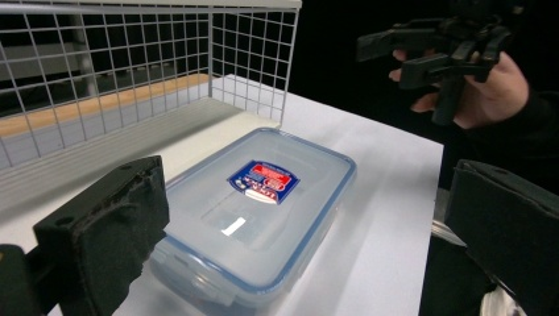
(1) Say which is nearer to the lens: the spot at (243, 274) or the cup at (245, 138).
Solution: Cup not found.
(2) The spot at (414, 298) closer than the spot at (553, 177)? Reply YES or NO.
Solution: YES.
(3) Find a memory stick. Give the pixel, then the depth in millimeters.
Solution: Memory stick not visible.
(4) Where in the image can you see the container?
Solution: (257, 211)
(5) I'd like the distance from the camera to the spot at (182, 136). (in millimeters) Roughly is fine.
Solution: 405
